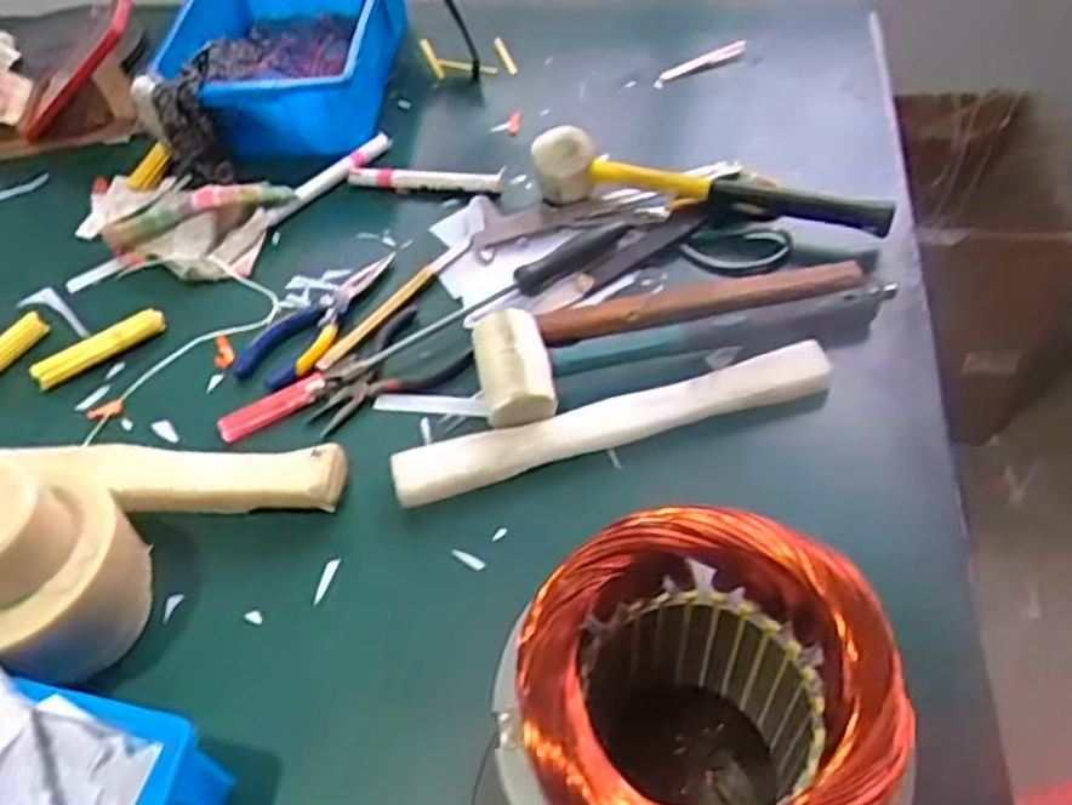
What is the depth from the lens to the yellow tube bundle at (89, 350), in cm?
65.2
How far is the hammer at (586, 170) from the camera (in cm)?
67.5
